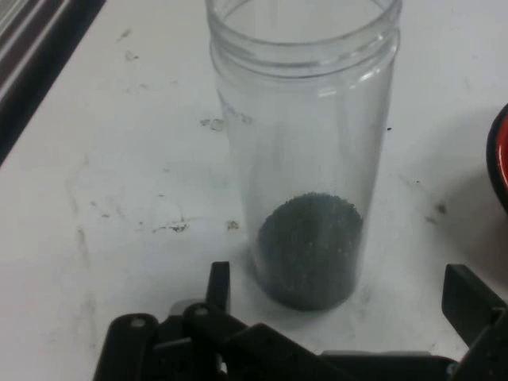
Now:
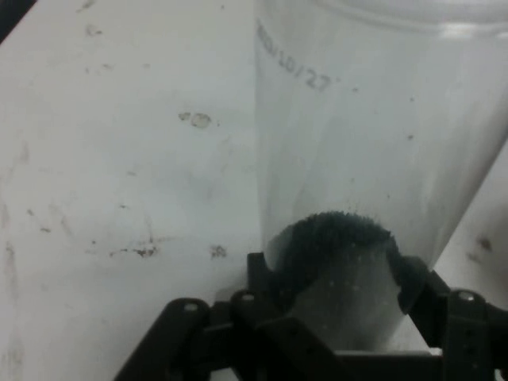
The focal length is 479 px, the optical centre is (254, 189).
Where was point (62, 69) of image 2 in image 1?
[108, 91]
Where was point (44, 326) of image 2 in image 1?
[109, 284]
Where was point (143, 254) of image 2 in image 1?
[177, 230]
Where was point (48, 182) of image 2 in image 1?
[105, 181]
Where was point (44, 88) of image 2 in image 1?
[96, 107]
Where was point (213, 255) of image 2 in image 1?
[229, 228]
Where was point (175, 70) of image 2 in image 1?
[196, 84]
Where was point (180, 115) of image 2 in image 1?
[202, 121]
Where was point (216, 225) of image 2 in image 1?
[230, 206]
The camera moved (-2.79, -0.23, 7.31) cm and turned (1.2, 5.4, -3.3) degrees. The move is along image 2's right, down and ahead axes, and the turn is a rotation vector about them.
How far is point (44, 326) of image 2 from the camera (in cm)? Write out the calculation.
Same point in image 1: (109, 284)
Lens distortion: small
With the camera's turn undone = (109, 284) rotated by (-1.2, -5.4, 3.3) degrees = (52, 288)
Shift in y = 288 - 326 = -38 px
Pixels from centre = 288 - 189 = 99 px
Depth = (focal length * move down - pixels from centre * move ahead) / shift = (479 * (-0.23) - 99 * 7.31) / (-38) = (-110.17 - 723.69) / (-38) = -833.86 / (-38) = 21.9 cm
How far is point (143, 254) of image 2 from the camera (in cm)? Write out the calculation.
Same point in image 1: (177, 230)
Lens distortion: small
With the camera's turn undone = (177, 230) rotated by (-1.2, -5.4, 3.3) degrees = (127, 235)
Shift in y = 235 - 254 = -19 px
Pixels from centre = 235 - 189 = 46 px
Depth = (focal length * move down - pixels from centre * move ahead) / shift = (479 * (-0.23) - 46 * 7.31) / (-19) = (-110.17 - 336.26) / (-19) = -446.43 / (-19) = 23.5 cm
